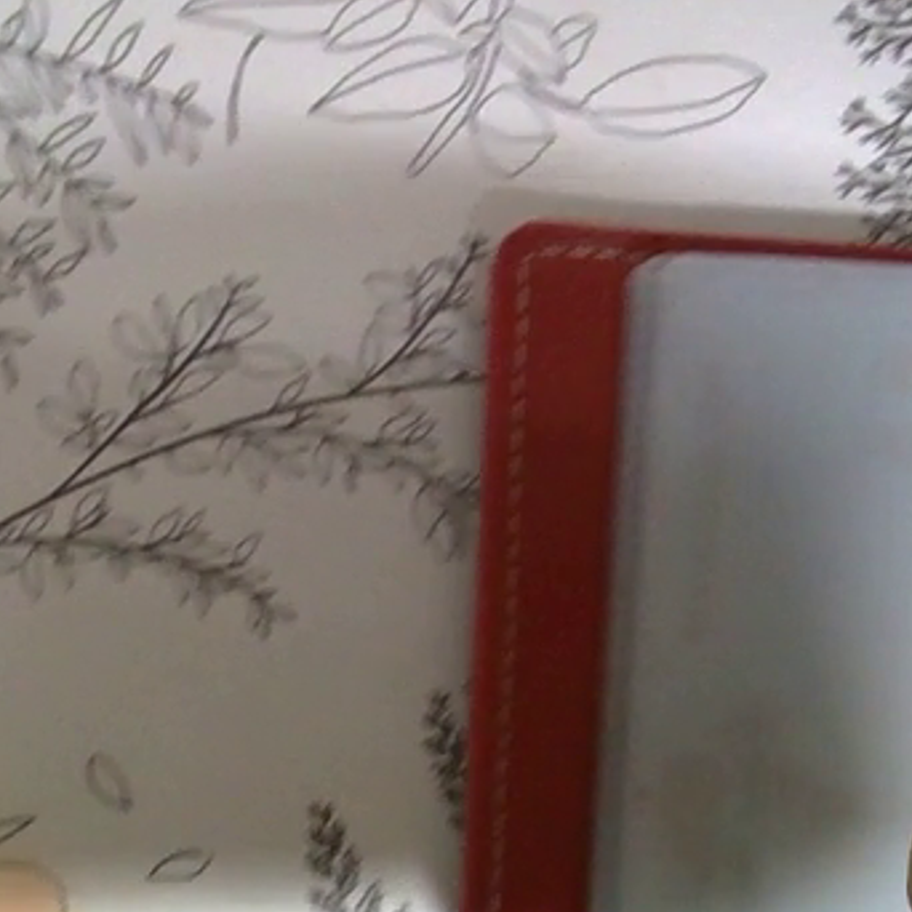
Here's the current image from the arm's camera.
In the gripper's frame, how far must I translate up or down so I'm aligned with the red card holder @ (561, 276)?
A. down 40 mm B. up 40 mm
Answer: B
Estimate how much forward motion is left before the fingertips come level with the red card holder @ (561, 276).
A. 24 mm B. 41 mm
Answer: B
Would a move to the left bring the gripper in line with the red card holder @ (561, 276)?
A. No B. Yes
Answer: A
